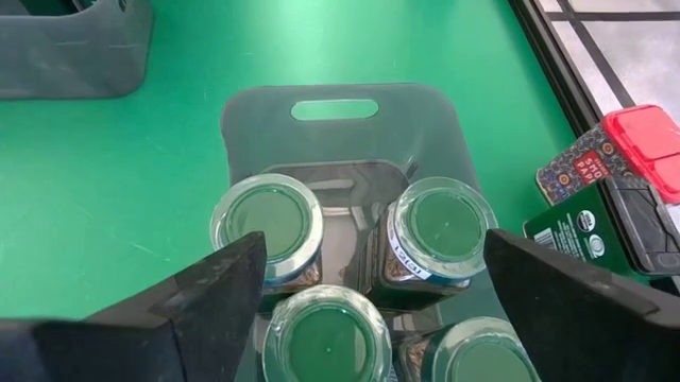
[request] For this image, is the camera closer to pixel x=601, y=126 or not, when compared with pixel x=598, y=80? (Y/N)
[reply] Y
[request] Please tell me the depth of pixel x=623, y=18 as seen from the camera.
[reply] Pixel x=623, y=18 sits about 1.725 m away.
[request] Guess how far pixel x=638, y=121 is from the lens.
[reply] 0.222 m.
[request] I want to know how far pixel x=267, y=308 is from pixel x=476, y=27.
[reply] Roughly 0.366 m.
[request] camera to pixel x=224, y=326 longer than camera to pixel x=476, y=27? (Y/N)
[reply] N
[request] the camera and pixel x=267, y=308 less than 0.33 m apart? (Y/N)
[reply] Y
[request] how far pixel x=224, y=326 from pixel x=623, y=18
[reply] 2.391 m or so.
